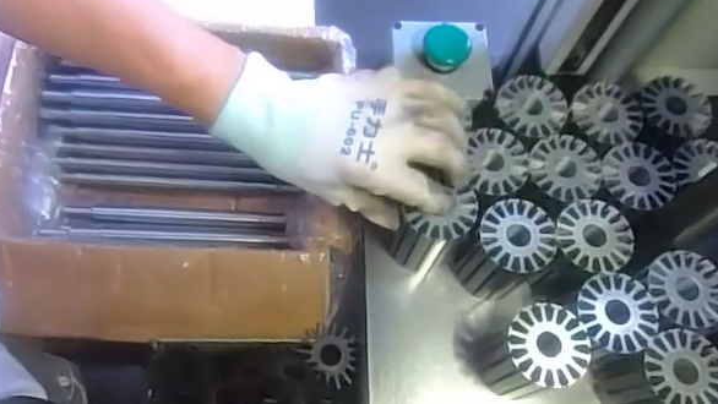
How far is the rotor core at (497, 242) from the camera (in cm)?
50.8
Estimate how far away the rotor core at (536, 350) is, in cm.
47.4
